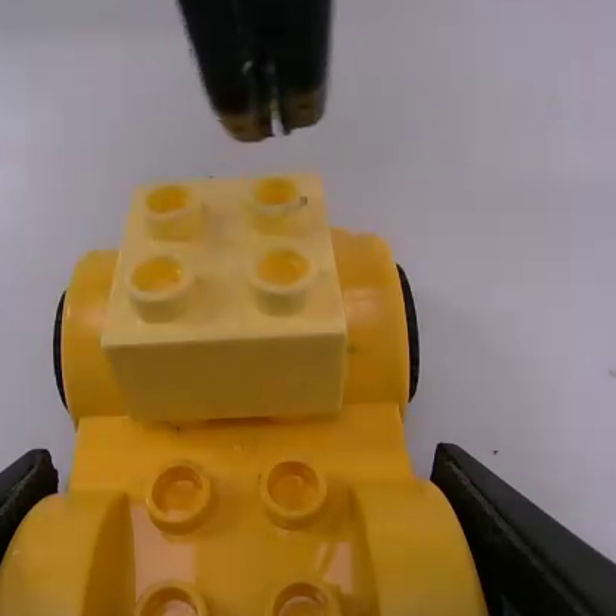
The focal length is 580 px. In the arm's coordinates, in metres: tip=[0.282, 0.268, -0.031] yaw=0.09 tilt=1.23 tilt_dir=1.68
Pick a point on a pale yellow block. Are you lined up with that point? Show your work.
Pale yellow block: pixel (232, 367)
Going straight down, the gripper lands at: (245, 480)
Gap right in the picture ≈ 0.000 m
Gap up in the picture ≈ 0.006 m
Picture right, in the arm's axes = (cos(yaw), sin(yaw)) = (cos(0.09), sin(0.09)) = (0.996, 0.090)
Picture up, in the arm's axes = (-sin(yaw), cos(yaw)) = (-0.090, 0.996)
Move = gap right × picture right + gap up × picture up = 0.000 × (0.996, 0.090) + 0.006 × (-0.090, 0.996) = (-0.001, 0.006) m
Target = tip + move = (0.282, 0.268) + (-0.001, 0.006) = (0.281, 0.274) m
Length of the move = √((-0.001)² + 0.006²) = 0.006 m
Lined up (within 0.02 m)? 0.006 < 0.02, so yes
